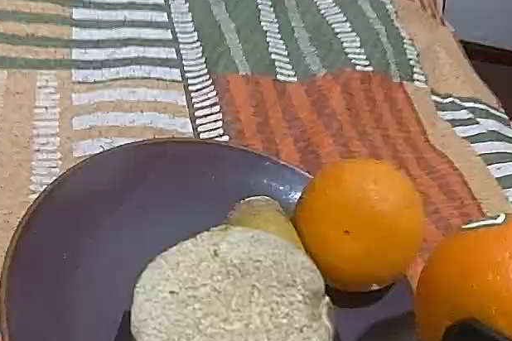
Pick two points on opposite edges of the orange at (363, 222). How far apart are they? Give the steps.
True span ~ 6.3 cm
Edges: (326, 164), (398, 277)
Span in pixels = sqrt((398 - 326)**2 + (277 - 164)**2) = 134 px
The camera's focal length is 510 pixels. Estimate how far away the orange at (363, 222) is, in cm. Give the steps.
Distance = focal length * true span / span in pixels = 510 * 6.3 / 134 = 24.0 cm
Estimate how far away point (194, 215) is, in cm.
24.9
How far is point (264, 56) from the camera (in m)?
0.366
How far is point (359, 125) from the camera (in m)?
0.342
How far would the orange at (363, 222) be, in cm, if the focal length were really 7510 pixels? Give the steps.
Distance = focal length * true span / span in pixels = 7510 * 6.3 / 134 = 353.1 cm
